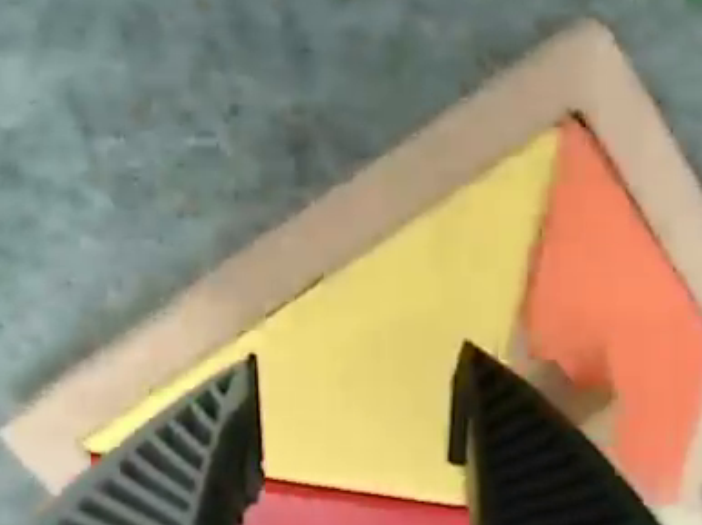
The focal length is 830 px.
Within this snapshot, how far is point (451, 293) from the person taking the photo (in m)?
0.132

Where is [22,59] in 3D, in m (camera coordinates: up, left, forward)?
(0.031, 0.050, 0.126)

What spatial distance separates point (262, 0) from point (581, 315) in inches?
2.82

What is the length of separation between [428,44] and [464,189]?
24 mm

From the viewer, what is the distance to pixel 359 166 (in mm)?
133

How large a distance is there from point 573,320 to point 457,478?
3.3 centimetres

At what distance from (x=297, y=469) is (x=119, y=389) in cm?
3.2

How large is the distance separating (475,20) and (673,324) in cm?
6.0

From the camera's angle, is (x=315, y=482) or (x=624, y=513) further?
(x=315, y=482)

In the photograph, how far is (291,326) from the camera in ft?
0.433

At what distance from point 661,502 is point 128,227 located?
10.5 centimetres

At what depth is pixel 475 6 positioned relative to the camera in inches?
5.04

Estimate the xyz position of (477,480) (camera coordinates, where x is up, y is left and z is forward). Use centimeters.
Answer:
(-2.6, -1.5, 9.8)

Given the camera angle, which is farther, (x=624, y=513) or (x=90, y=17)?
(x=90, y=17)

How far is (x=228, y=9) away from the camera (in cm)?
12.6

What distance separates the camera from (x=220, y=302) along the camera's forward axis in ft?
0.431

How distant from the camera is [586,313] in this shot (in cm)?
13.7

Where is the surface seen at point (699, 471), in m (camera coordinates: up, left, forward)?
(-0.038, -0.063, 0.152)

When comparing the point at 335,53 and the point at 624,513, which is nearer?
the point at 624,513

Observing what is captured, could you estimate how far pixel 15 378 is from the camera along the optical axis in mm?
141

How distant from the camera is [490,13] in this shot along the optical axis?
0.129 meters
